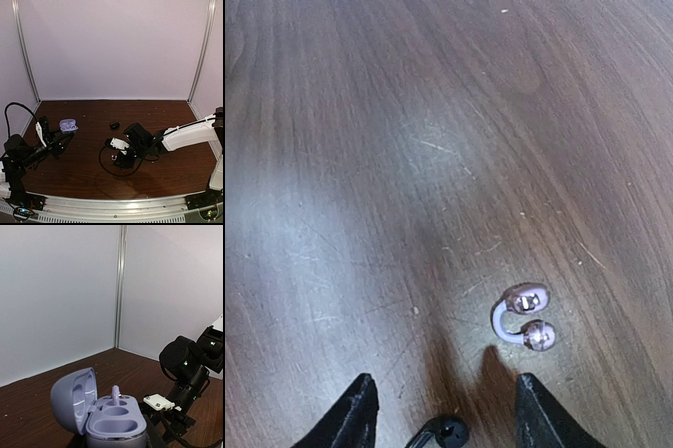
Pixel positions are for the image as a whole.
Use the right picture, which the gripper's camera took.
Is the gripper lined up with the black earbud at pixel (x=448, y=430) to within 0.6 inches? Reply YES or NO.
NO
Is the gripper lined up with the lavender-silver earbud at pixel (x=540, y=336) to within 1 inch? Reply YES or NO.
NO
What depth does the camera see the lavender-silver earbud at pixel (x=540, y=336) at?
5.1 inches
